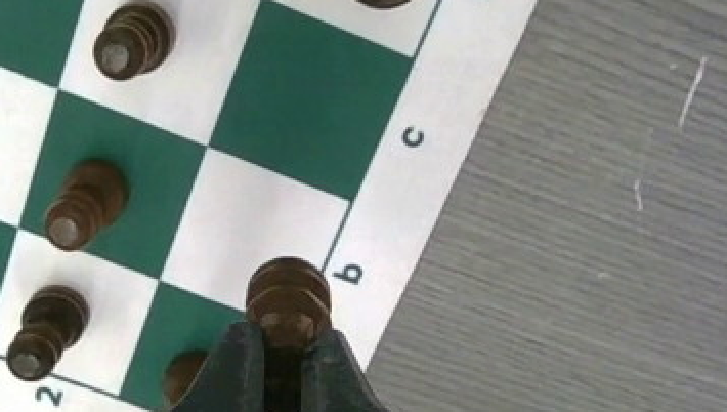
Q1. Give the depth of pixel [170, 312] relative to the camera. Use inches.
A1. 8.7

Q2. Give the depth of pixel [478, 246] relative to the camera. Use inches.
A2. 8.7

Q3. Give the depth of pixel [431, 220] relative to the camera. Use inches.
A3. 8.5

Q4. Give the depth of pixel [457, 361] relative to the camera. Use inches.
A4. 9.1

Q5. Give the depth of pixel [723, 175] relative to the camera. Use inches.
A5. 8.6

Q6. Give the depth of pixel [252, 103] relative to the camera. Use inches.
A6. 8.1

